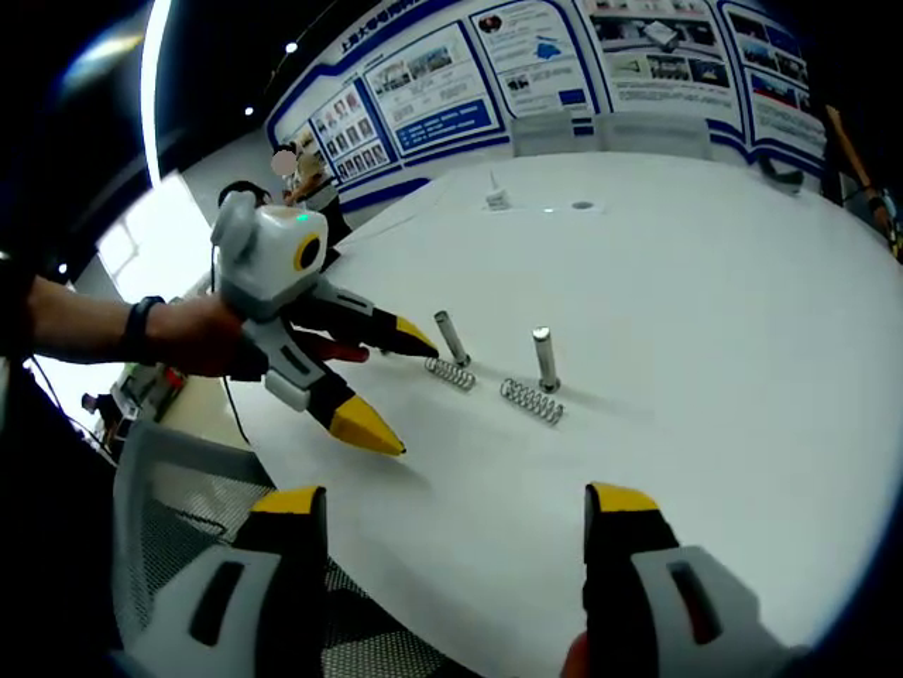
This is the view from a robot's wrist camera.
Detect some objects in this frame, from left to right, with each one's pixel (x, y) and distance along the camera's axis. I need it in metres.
- silver metal pin: [443, 321], 0.241 m
- metal spring: [460, 377], 0.260 m
- metal spring: [532, 400], 0.219 m
- gray mesh chair: [543, 133], 1.527 m
- silver metal pin: [549, 382], 0.218 m

